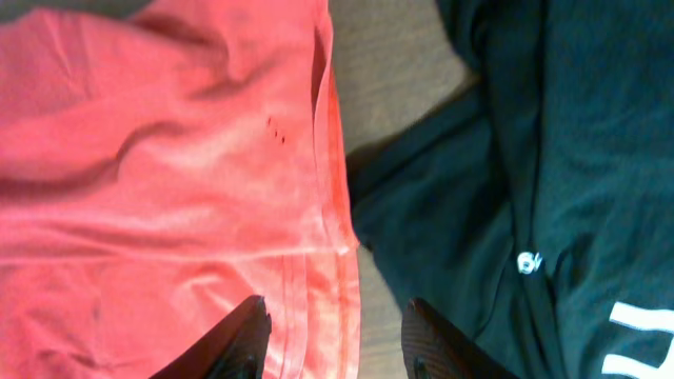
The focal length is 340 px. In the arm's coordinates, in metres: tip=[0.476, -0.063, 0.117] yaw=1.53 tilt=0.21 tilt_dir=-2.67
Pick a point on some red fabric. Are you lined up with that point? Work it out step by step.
Red fabric: at (174, 200)
Where the gripper would land: (354, 202)
Error right in the image ≈ -0.115 m
Error up in the image ≈ -0.003 m
Image right, in the arm's axes = (cos(yaw), sin(yaw)) = (cos(1.53), sin(1.53)) = (0.041, 0.999)
Image up, in the arm's axes = (-sin(yaw), cos(yaw)) = (-0.999, 0.041)
Move = error right × image right + error up × image up = -0.115 × (0.041, 0.999) + (-0.003) × (-0.999, 0.041) = (-0.002, -0.115) m
Goal = tip + move = (0.476, -0.063) + (-0.002, -0.115) = (0.474, -0.178) m
Length of the move = √((-0.002)² + (-0.115)²) = 0.115 m
Lined up (within 0.02 m)? 0.115 ≥ 0.02, so no
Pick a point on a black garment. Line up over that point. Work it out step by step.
Black garment: at (532, 172)
Where the gripper would land: (354, 202)
Error right in the image ≈ 0.092 m
Error up in the image ≈ 0.024 m
Image right, in the arm's axes = (cos(yaw), sin(yaw)) = (cos(1.53), sin(1.53)) = (0.041, 0.999)
Image up, in the arm's axes = (-sin(yaw), cos(yaw)) = (-0.999, 0.041)
Move = error right × image right + error up × image up = 0.092 × (0.041, 0.999) + 0.024 × (-0.999, 0.041) = (-0.020, 0.093) m
Goal = tip + move = (0.476, -0.063) + (-0.020, 0.093) = (0.456, 0.030) m
Length of the move = √((-0.020)² + 0.093²) = 0.095 m
Lined up to begin with (within 0.02 m)? 0.095 ≥ 0.02, so no
